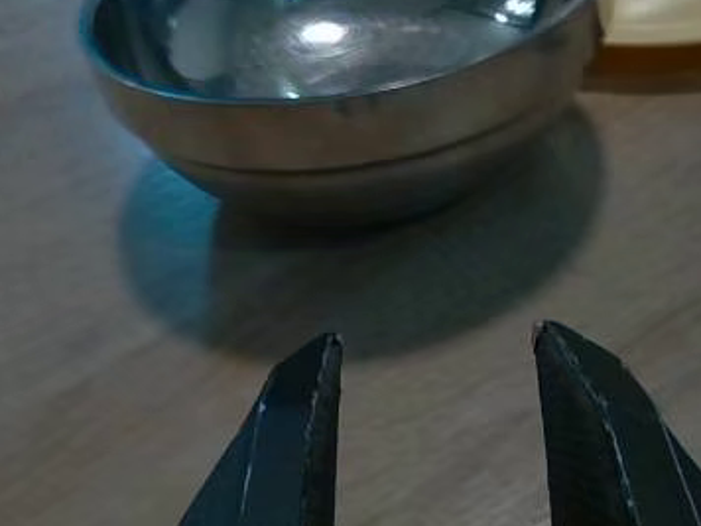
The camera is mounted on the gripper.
In the actual world, the spot at (430, 420) is how far from the bowl seen at (351, 28) (centimetres)?
Answer:
15.4
How much extra depth does the bowl seen at (351, 28) have over the spot at (483, 172) (centimetres)?
Answer:
6.2
How far is the spot at (625, 174) from where the picture was taken (centimetres)?
Answer:
23.4
Need to know how much deeper the spot at (329, 286) is than the spot at (597, 481). Measure in centimetres.
Answer:
14.5
Measure the spot at (625, 174) to the spot at (36, 456), straight line. Measure in centimetres.
Answer:
17.6
